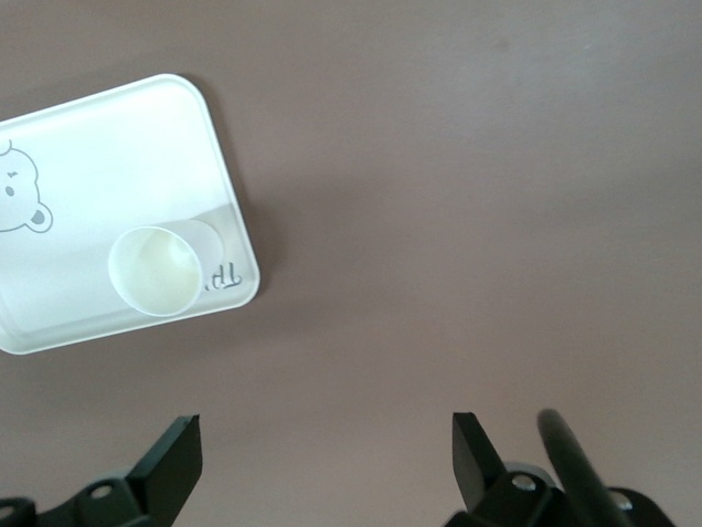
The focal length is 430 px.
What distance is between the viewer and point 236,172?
0.399 meters

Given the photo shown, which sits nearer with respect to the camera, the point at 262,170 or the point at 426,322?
the point at 262,170

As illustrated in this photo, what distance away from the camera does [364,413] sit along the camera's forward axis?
460 millimetres

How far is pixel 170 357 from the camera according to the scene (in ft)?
1.502

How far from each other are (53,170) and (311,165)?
0.250m

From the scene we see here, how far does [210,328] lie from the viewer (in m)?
0.445

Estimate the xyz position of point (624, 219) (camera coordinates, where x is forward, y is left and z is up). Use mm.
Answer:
(386, -250, 40)

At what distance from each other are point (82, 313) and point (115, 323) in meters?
0.038

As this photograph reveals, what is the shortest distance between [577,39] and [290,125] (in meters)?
0.252

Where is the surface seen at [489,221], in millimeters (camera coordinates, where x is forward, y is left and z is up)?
(395, -128, 39)

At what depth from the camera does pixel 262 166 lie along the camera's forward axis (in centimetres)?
39.6

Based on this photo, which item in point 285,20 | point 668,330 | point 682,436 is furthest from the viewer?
point 682,436

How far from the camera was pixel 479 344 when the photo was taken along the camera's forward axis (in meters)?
0.429

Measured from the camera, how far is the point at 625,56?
1.146 feet

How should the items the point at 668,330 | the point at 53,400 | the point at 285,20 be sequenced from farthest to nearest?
the point at 53,400
the point at 668,330
the point at 285,20

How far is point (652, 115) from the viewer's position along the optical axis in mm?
360

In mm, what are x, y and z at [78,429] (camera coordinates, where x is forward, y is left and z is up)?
(492, 315, -192)

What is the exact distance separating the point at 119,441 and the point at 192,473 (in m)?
0.434

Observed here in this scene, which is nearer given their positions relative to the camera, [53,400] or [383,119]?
[383,119]

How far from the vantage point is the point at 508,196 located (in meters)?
0.387

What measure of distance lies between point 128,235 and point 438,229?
0.267 m

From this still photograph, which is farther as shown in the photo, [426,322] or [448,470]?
[448,470]

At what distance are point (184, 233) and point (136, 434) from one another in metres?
0.281
